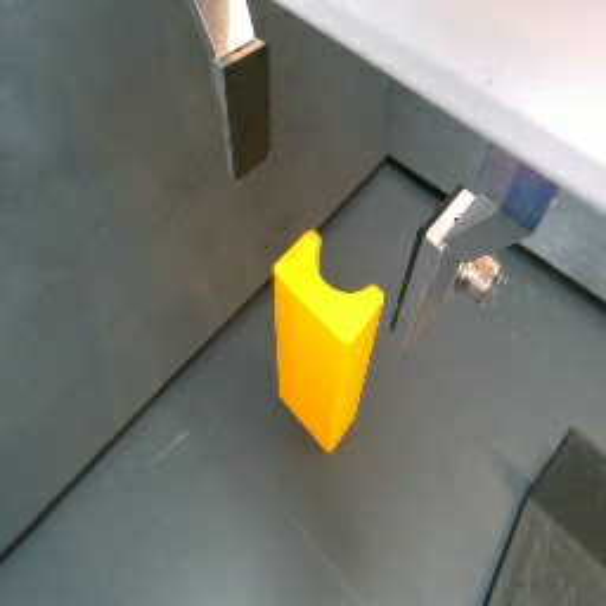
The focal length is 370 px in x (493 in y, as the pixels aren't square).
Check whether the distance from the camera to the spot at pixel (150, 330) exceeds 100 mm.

Yep.

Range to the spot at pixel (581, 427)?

Around 250 mm.

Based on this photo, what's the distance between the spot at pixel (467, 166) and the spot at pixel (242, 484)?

Around 278 mm.

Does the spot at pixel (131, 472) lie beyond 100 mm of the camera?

Yep.

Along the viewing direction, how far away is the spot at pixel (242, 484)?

Around 231 mm.

